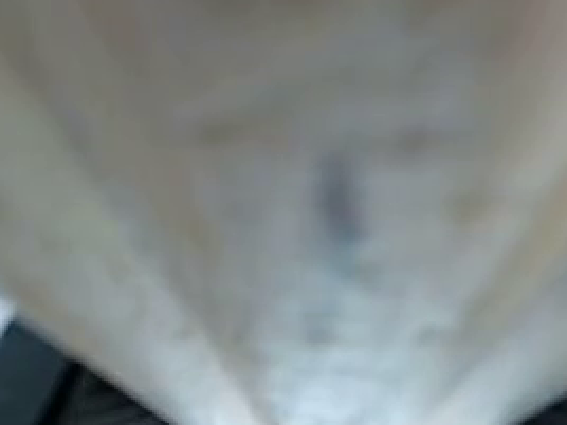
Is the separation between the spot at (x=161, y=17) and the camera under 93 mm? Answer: Yes
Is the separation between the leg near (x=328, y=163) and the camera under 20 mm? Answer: No
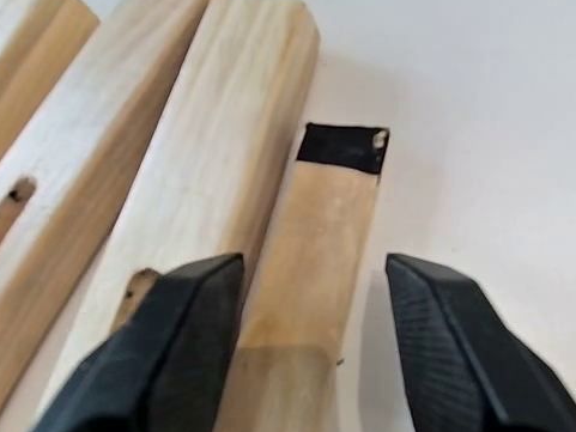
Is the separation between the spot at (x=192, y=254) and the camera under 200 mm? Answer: Yes
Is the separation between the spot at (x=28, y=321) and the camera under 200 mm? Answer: Yes
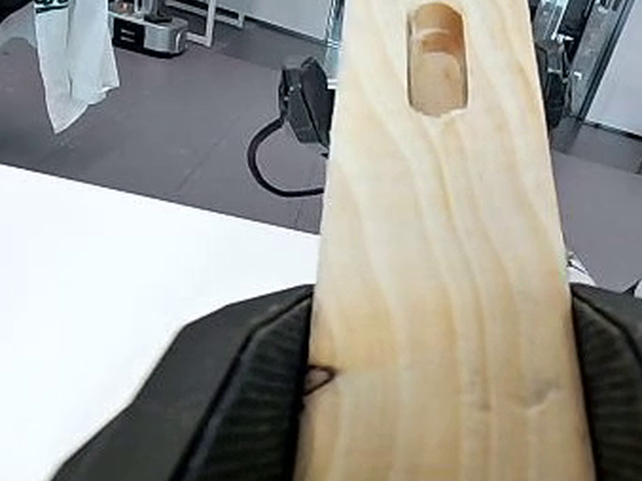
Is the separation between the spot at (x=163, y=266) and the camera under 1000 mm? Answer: Yes
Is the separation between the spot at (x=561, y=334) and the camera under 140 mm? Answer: Yes
